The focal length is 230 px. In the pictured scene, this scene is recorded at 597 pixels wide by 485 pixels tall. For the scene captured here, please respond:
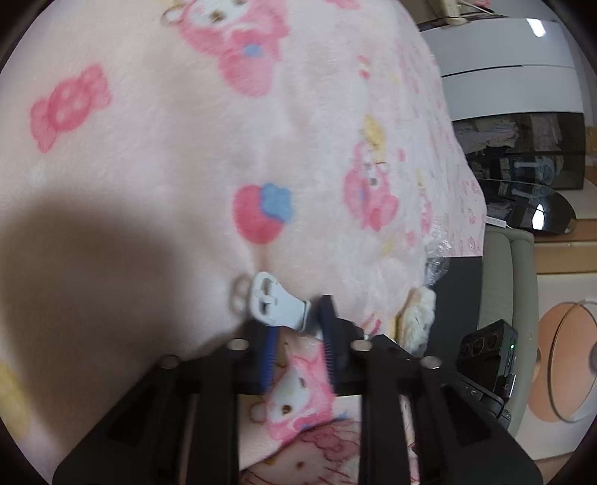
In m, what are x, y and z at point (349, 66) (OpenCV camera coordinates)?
(0.042, -0.140, 0.137)

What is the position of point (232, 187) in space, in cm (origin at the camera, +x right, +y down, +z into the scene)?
(-2.4, -2.1, 8.2)

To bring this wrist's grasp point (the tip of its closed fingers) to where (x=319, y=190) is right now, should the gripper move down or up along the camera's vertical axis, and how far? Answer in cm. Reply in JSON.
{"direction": "up", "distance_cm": 6.3}

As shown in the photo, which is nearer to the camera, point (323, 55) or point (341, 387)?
point (341, 387)

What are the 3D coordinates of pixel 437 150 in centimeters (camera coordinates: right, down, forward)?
(31.6, -21.0, 41.5)

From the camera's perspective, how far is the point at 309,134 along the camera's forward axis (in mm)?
112

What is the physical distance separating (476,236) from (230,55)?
1.177 meters

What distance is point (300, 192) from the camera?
0.362 ft

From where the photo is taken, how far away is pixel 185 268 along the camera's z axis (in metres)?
0.070

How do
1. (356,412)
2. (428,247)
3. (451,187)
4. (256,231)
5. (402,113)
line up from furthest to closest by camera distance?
(451,187) > (428,247) > (402,113) > (356,412) > (256,231)

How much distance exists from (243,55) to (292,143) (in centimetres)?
5.1

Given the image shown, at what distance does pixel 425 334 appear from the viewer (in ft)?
0.693

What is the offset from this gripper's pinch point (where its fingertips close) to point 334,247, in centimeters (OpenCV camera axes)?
(2.2, -3.3, 0.1)

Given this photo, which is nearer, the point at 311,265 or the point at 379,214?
the point at 311,265

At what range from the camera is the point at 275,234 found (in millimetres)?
100

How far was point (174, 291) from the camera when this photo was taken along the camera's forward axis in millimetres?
67

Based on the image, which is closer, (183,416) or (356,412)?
(183,416)

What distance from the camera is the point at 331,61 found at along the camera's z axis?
0.400 ft

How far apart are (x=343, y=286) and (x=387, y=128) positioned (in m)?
0.156

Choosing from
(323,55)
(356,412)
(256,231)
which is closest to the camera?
(256,231)

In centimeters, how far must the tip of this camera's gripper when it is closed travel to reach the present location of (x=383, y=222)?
10.5

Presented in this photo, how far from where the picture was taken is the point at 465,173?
0.950 m

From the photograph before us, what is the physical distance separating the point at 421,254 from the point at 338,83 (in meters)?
0.241

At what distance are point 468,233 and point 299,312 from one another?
1.040m

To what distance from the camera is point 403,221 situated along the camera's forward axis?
220 mm

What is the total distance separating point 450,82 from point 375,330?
189.9 cm

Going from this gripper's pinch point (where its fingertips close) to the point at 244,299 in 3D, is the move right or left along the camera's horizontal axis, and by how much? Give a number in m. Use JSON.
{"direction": "left", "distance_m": 0.021}
